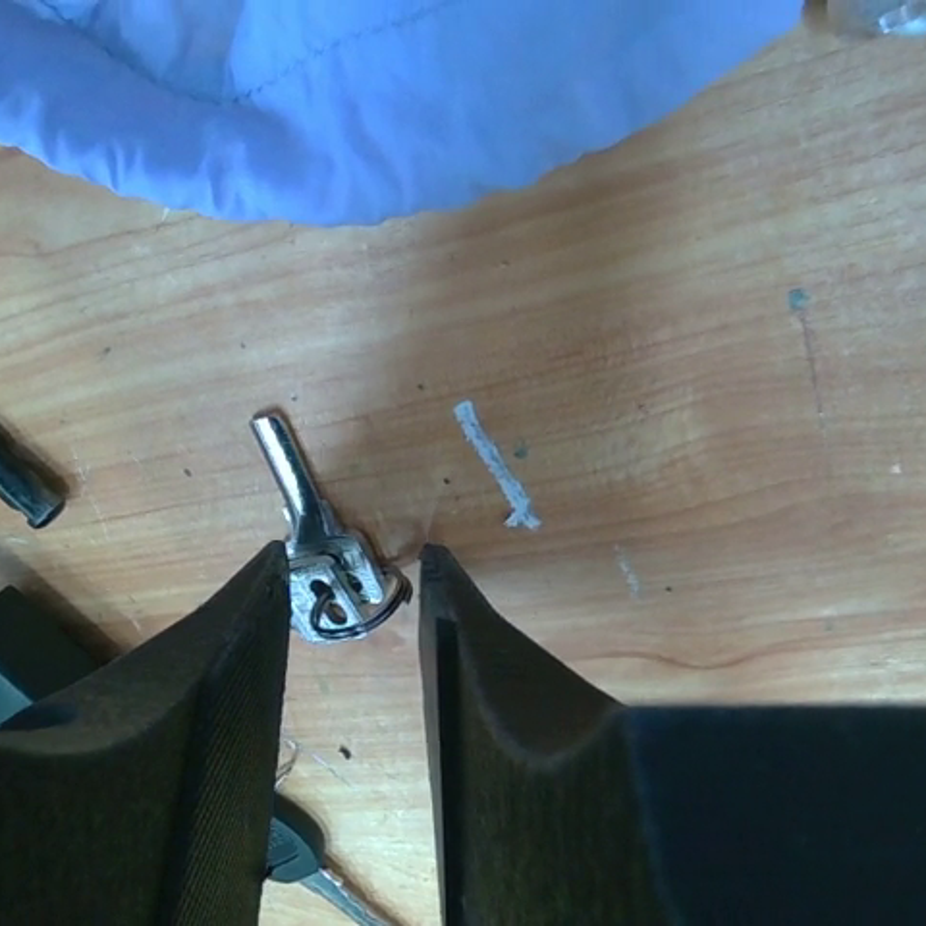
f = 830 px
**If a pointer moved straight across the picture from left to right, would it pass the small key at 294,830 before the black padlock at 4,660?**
No

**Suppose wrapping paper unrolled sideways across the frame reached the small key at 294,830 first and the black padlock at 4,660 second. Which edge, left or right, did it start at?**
Right

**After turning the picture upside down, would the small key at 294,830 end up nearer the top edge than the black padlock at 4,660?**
Yes

